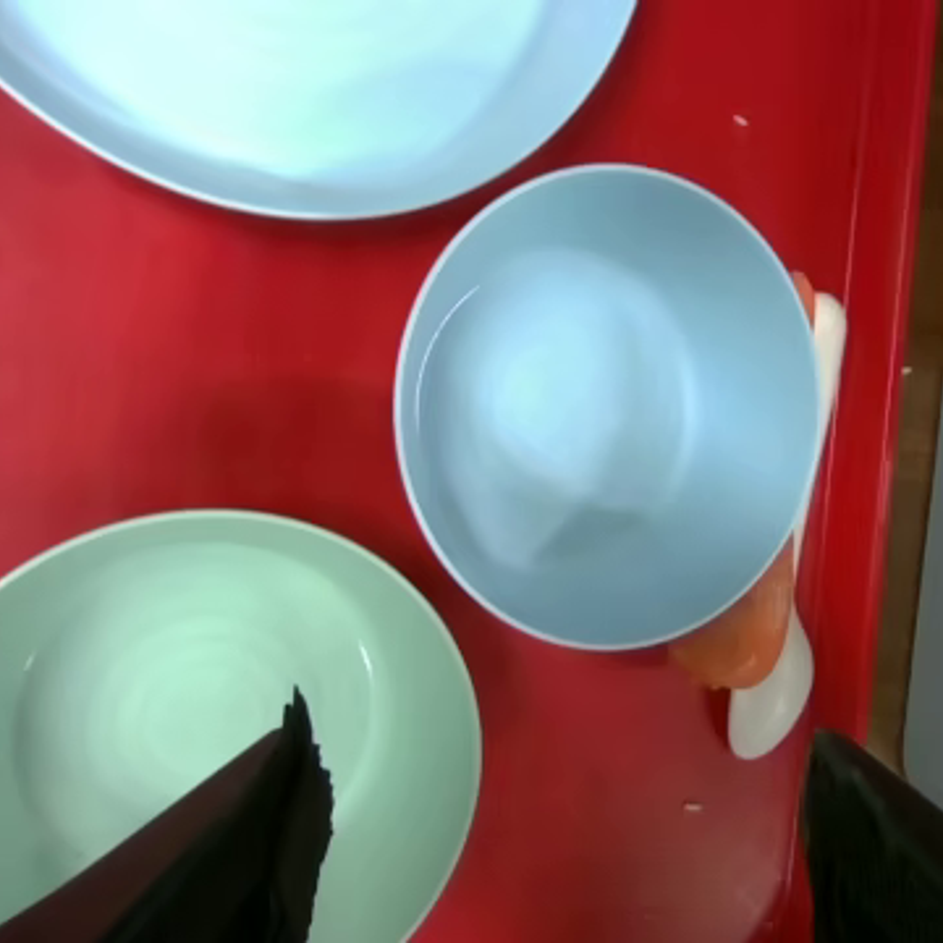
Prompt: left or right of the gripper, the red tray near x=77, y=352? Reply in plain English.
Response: For alignment with the red tray, the direction of travel is left.

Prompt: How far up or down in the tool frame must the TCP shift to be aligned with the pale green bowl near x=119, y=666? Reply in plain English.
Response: The TCP, moving up or down in the end effector's frame to center on the pale green bowl near x=119, y=666, needs to go 6.3 cm down.

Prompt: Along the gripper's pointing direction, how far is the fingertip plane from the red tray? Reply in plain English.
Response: The axial distance from the jaws to the red tray is 12.5 cm.

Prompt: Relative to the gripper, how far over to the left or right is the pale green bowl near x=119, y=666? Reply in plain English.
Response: Seen from the wrist camera, the pale green bowl is offset from the fingertips by 11.0 cm to the left.

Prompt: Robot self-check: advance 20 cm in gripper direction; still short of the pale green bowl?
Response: no

